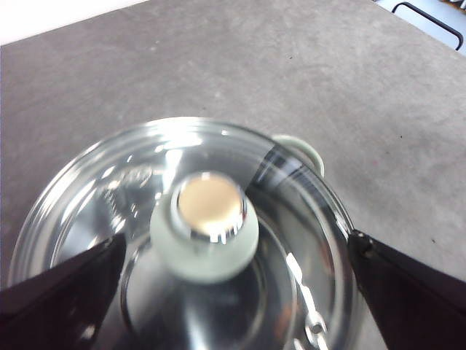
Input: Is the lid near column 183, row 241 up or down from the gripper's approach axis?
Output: down
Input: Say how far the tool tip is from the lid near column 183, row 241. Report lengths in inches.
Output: about 3.1 inches
